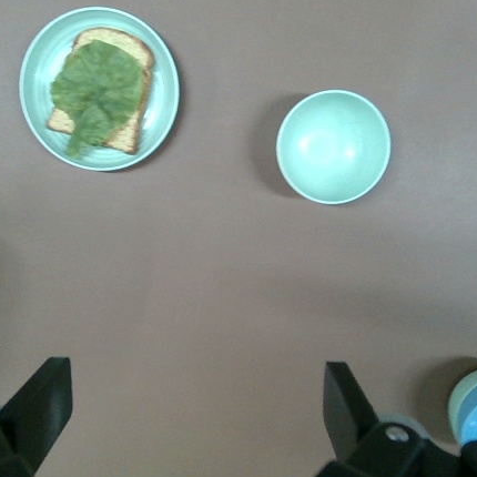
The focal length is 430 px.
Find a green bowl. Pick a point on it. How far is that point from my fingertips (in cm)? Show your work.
Where the fingertips would meet: at (198, 384), depth ~ 16.4 cm
Green bowl: at (334, 144), depth ~ 55.6 cm
Ahead = object depth - fingertip depth = 55.6 - 16.4 = 39.2 cm
Right of the fingertips ~ 15.1 cm
Down from the fingertips ~ -16.3 cm
Distance = sqrt(ahead**2 + right**2 + down**2) = sqrt(39.2**2 + 15.1**2 + (-16.3)**2) = 45.1 cm
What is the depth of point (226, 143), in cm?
56.8
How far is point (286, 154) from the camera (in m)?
0.539
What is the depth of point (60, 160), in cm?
57.2
